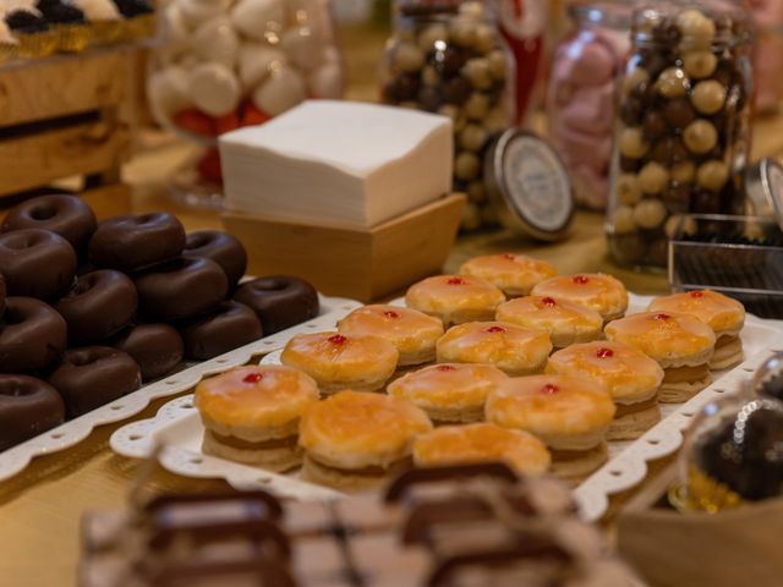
> which is larger the metal jar lid at x=529, y=186 or the chocolate glazed donut at x=136, y=241
The metal jar lid.
> Can you tell how far the chocolate glazed donut at x=136, y=241 is from the camera? Answer in centimetres.
Approx. 90.7 cm.
> Distance of the white scalloped serving tray at x=586, y=494 from the lens? Answer in centimetres.
Approx. 75.0 cm.
> Work out how far the metal jar lid at x=529, y=186 is from the camera's viewpoint. Answer in centimetres.
Approx. 119.8 cm.
> How long is the wooden box at x=352, y=250 please? Answer in centimetres.
Approx. 12.7 cm.
